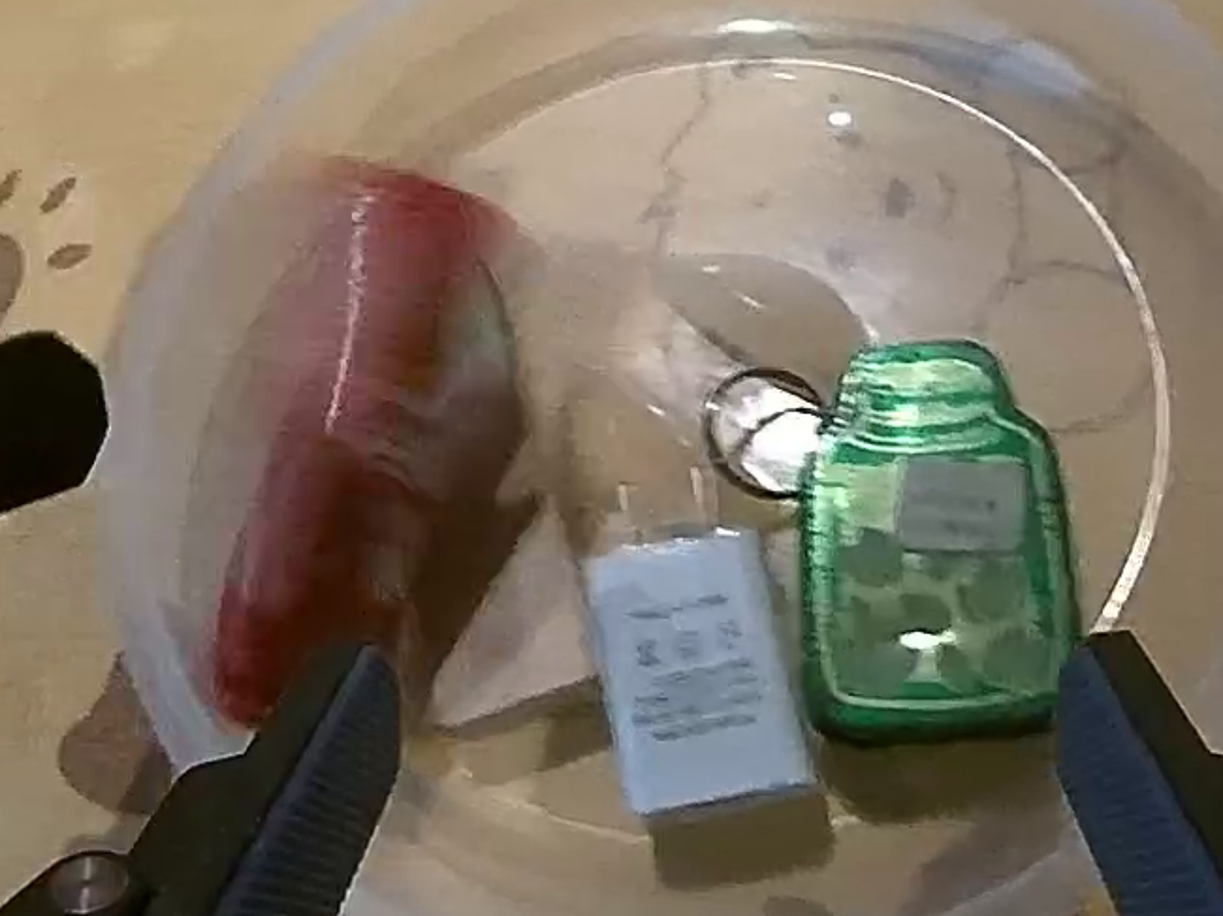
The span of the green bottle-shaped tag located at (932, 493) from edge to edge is 41 mm.
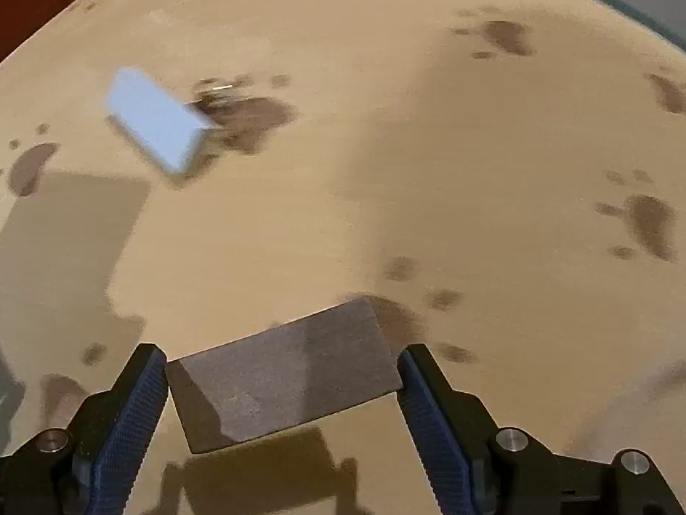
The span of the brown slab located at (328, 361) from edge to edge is 25 mm.
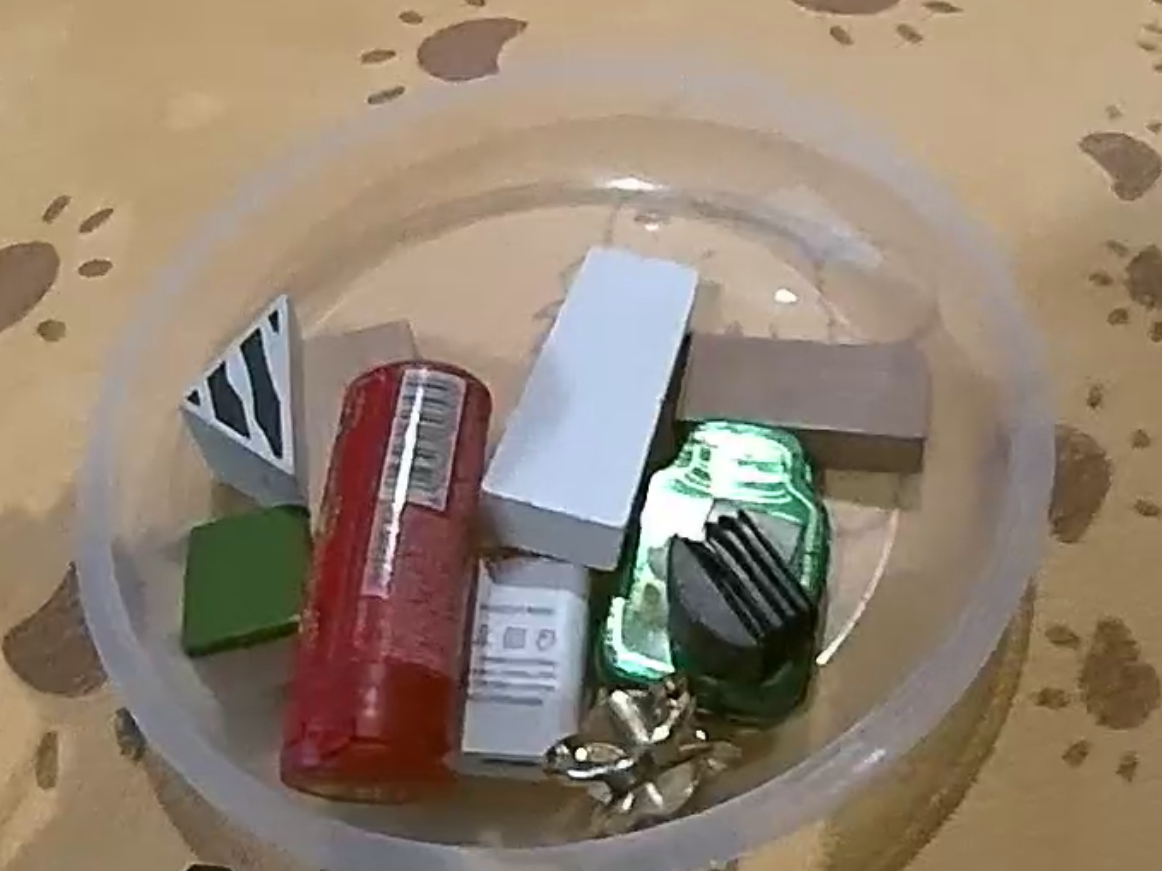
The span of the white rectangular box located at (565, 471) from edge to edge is 30 mm.
